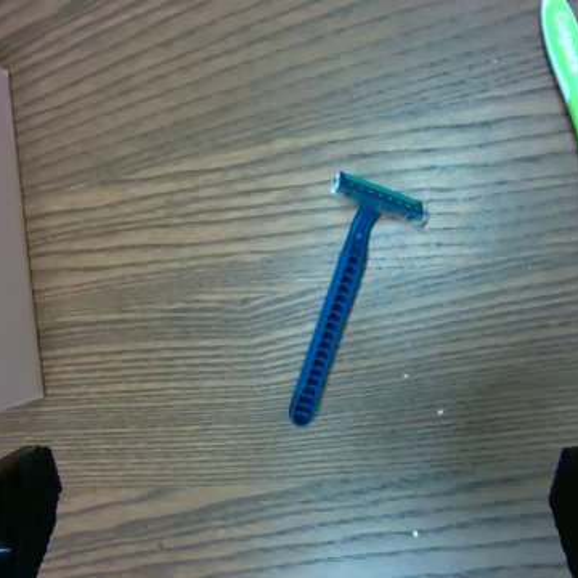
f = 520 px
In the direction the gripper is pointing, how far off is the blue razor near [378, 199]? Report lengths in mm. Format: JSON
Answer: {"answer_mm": 147}
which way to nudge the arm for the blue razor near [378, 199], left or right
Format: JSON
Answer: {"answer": "right"}
